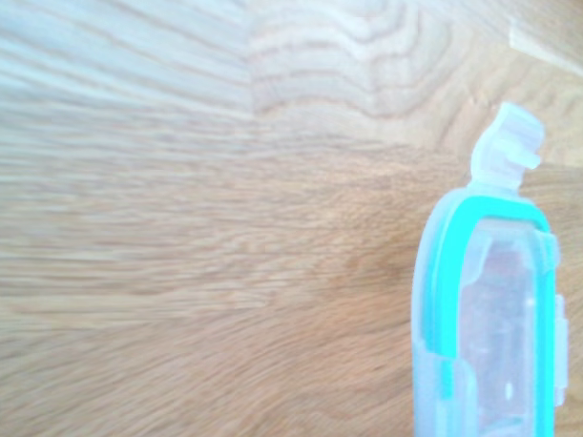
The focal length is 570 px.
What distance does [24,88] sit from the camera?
0.390ft

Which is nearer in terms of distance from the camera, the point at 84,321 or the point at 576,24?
the point at 84,321

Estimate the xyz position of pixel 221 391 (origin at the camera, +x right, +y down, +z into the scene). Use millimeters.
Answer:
(-18, 44, 147)

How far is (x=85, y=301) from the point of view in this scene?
0.13 metres

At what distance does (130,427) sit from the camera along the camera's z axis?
0.433ft

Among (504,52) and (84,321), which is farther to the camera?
(504,52)

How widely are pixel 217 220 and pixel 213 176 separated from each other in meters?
0.01

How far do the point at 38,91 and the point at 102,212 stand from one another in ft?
0.09

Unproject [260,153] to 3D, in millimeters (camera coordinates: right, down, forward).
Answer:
(-9, -18, 159)

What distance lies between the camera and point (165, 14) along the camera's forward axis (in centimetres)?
14.1

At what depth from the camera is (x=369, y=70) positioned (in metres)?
0.19

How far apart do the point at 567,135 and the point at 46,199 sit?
261 millimetres

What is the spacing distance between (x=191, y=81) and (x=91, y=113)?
2.8 centimetres

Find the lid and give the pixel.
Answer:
(490, 321)

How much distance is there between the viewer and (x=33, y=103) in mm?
120

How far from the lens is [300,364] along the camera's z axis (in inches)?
6.48

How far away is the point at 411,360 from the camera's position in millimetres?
197

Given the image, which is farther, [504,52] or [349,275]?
[504,52]
